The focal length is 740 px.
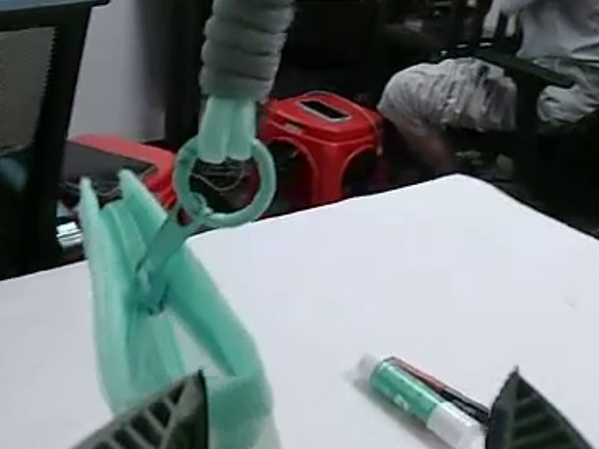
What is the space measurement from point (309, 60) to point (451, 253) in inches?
82.76

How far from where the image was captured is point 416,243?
658 mm

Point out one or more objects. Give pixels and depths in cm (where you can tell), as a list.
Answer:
- small green ring (223,180)
- short green-and-white glue stick (419,403): 44.3 cm
- grey wrapped cord (246,12)
- pouch (164,327)

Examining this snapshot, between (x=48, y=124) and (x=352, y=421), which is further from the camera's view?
(x=48, y=124)

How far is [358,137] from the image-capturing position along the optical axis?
2.296 m

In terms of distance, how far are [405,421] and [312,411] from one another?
0.055 m

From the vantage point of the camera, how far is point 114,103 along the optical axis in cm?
253.4

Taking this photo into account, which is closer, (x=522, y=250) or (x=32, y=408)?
(x=32, y=408)

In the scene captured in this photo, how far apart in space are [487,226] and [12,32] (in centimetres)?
45.0

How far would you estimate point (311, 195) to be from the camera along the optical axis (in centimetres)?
231.2

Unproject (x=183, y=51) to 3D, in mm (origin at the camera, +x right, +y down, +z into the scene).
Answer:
(-387, -577, 2496)

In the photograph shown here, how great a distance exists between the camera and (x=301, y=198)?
2381mm

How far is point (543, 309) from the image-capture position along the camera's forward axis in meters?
0.583

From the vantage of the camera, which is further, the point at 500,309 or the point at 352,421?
the point at 500,309

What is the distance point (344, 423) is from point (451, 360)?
109mm

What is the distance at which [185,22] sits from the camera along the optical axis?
245.4 centimetres

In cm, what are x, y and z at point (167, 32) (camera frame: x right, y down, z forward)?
(-45.5, -66.1, 256.3)

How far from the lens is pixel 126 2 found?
2.430 metres
